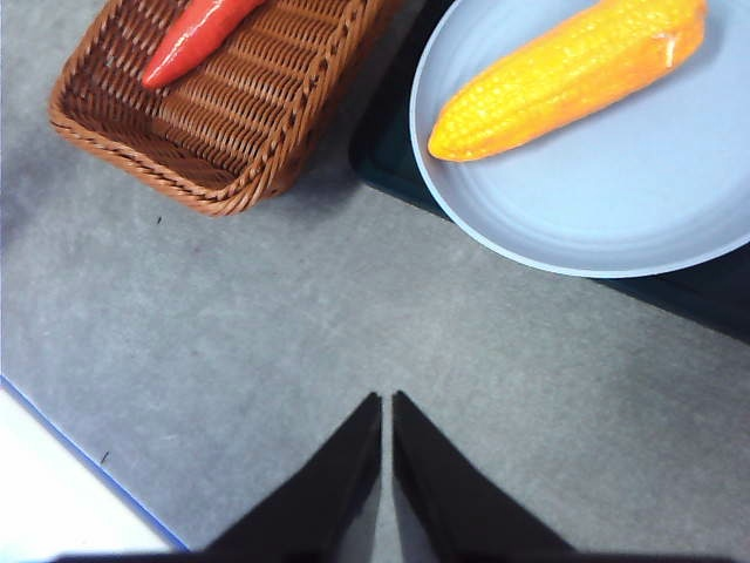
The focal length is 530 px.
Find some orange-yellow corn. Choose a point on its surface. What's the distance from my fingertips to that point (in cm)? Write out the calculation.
Where the fingertips would meet: pixel (388, 406), depth: about 12.3 cm
Orange-yellow corn: pixel (571, 76), depth: about 24.2 cm
Forward = object depth - fingertip depth = 24.2 - 12.3 = 11.9 cm
Right of the fingertips: about 8.4 cm
Down from the fingertips: about -12.2 cm
Total distance = sqrt(forward^2 + right^2 + down^2) = sqrt(11.9^2 + 8.4^2 + (-12.2)^2) = 19.0 cm
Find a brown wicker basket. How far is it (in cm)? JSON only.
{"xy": [236, 117], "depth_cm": 34.6}
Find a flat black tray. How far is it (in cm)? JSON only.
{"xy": [387, 146], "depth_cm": 31.4}
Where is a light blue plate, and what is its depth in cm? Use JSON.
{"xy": [609, 199], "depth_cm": 26.0}
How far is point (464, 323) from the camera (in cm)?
27.4
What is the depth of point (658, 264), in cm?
22.7
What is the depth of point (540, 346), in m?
0.258
